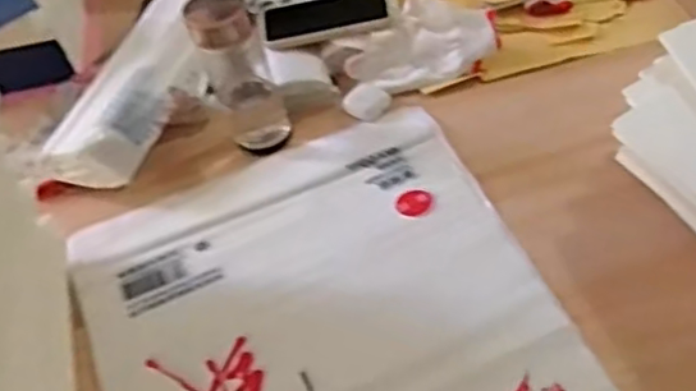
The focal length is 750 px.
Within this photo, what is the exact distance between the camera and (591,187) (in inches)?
30.80

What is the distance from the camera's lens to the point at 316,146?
0.91 metres

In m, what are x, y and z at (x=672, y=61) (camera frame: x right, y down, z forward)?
(0.353, -0.148, 0.768)

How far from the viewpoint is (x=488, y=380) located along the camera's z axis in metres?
0.66

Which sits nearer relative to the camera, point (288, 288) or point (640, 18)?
point (288, 288)

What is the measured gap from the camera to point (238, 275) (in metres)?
0.81

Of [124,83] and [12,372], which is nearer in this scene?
[12,372]

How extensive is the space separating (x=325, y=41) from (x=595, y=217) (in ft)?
1.38

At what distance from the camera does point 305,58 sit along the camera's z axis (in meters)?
0.97

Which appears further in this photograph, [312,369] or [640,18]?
[640,18]

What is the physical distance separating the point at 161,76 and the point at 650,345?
62.1 cm

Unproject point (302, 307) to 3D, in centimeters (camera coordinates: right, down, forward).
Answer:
(-4.0, 11.0, 75.8)

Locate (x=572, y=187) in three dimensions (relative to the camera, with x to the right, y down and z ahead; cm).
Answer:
(24.5, -0.9, 78.9)

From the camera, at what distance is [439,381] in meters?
0.67

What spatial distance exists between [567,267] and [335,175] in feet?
0.95

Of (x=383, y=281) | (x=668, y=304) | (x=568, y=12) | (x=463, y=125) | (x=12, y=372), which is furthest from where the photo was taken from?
(x=568, y=12)

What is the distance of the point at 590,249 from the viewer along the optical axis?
0.73 metres

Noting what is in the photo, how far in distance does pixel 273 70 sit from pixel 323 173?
159 millimetres

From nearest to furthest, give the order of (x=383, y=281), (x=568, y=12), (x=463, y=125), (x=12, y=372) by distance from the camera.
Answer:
1. (x=12, y=372)
2. (x=383, y=281)
3. (x=463, y=125)
4. (x=568, y=12)

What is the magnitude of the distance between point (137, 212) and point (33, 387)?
280 mm

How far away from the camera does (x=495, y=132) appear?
0.87 metres

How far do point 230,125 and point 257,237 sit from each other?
15.6 centimetres

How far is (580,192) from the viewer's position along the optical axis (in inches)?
30.81
